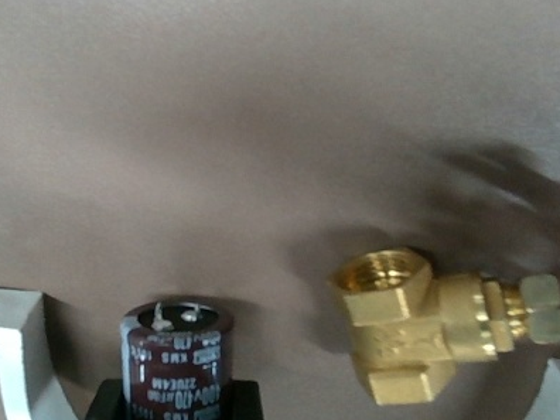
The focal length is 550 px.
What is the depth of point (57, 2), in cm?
14.2
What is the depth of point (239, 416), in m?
0.139
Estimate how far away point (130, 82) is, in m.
0.146
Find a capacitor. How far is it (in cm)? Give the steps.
Location: (177, 341)
Edge pixels: (126, 400), (229, 400)
Size in the image = 229 - 126 = 103 px
Real size ≈ 2.7 cm
Distance = focal length · real size / size in the image = 550 · 2.7 / 103 = 14.4 cm
